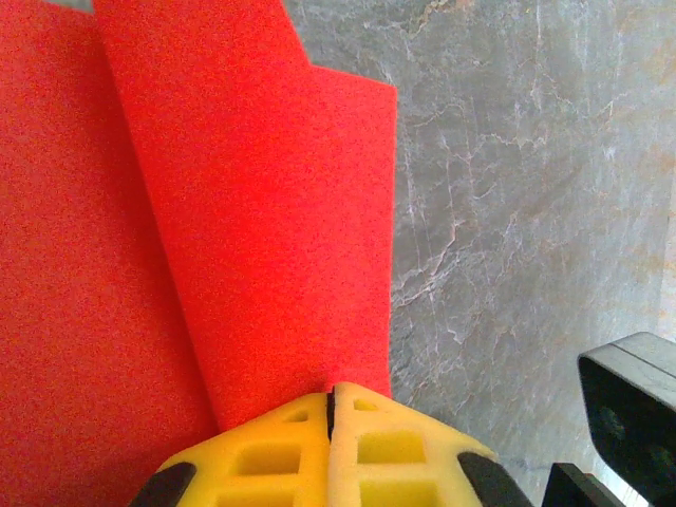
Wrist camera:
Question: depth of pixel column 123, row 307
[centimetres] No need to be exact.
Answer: Around 6 cm.

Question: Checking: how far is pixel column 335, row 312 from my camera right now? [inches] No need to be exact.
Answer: Close to 4 in.

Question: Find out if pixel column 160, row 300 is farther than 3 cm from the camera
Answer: yes

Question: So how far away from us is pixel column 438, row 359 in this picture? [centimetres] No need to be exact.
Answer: It's 13 cm away.

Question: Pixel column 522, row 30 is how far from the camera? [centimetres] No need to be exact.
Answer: Roughly 16 cm from the viewpoint.

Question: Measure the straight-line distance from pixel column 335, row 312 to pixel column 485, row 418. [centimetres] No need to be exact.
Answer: Around 11 cm.

